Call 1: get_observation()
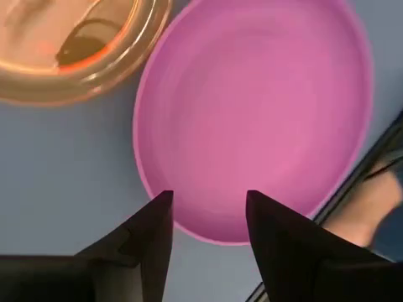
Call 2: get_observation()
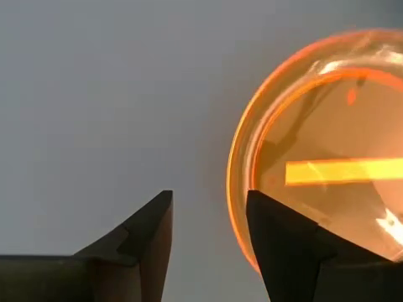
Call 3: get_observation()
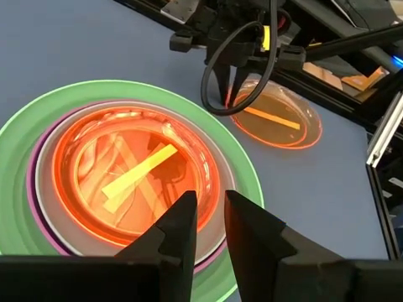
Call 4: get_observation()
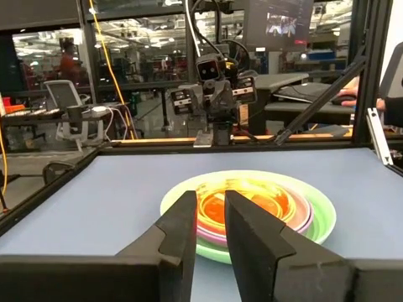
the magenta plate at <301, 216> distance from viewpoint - 37 cm
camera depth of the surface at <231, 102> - 57 cm
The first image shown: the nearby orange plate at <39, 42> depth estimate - 14 cm
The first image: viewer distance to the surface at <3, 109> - 15 cm
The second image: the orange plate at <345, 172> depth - 17 cm
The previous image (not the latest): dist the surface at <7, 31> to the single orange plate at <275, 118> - 41 cm
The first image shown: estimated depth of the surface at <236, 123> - 22 cm
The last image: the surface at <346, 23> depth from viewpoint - 330 cm
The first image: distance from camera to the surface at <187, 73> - 19 cm
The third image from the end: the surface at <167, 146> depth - 15 cm
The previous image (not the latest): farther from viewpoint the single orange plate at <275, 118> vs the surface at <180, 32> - the single orange plate at <275, 118>
